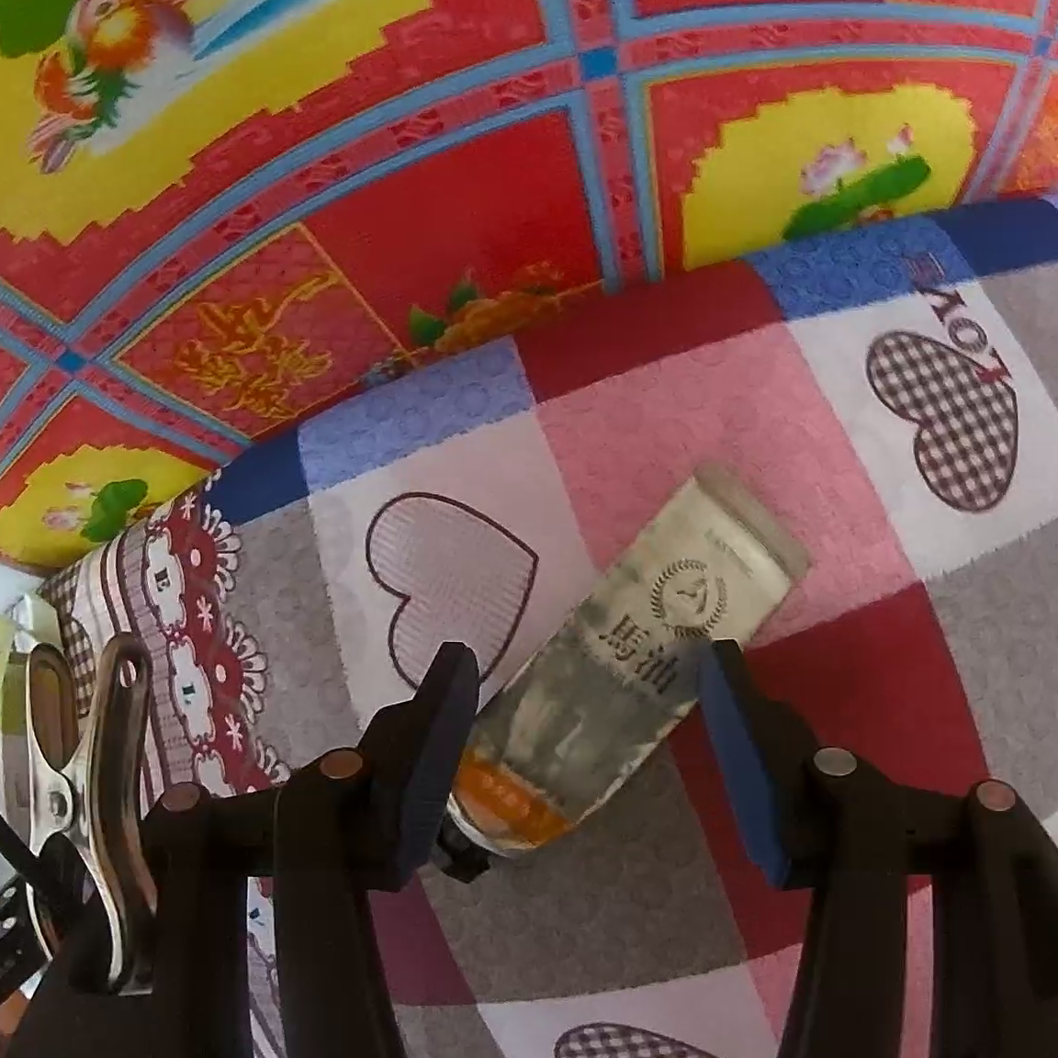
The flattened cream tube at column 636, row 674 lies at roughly 4.6 inches from the camera.
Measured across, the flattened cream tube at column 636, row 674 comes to 1.3 inches.
